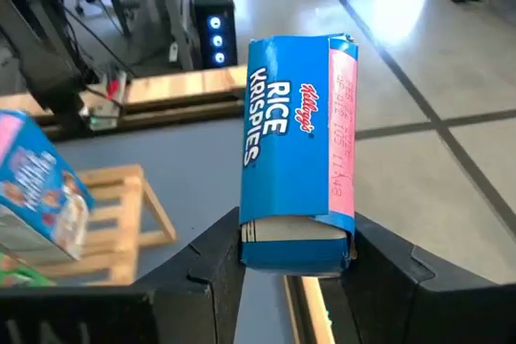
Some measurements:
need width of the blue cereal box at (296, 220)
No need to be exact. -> The real width of the blue cereal box at (296, 220) is roughly 3 centimeters.
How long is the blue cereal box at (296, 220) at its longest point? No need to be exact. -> Along its longest axis, the blue cereal box at (296, 220) measures 7 centimeters.
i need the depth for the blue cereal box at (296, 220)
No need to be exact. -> The photo places the blue cereal box at (296, 220) at a depth of 9 centimeters.
